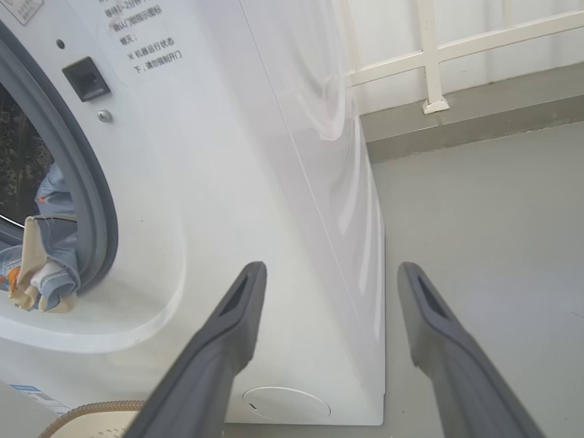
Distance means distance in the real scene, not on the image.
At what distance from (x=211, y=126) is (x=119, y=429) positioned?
42.7 centimetres

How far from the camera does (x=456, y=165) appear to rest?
0.754 m

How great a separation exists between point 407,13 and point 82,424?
0.974 meters

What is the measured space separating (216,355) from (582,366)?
47.3 centimetres

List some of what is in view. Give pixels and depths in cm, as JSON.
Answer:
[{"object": "low kerb", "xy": [510, 99], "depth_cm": 77.3}]

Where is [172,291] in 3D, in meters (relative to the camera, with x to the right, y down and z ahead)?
(-0.101, 0.062, 0.289)

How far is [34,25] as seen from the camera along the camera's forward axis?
0.601 ft

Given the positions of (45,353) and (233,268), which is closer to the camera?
(233,268)

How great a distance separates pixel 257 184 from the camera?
0.193 meters

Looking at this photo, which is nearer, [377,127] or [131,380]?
[131,380]

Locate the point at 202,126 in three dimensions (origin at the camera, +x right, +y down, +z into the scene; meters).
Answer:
(-0.047, -0.049, 0.178)

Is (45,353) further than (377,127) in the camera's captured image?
No

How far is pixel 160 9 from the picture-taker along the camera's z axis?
14.8cm

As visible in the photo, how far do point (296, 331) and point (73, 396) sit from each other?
0.414m

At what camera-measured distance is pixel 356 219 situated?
394mm

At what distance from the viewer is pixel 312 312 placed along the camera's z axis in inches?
10.01

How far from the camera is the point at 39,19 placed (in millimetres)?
181

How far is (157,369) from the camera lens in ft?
1.213
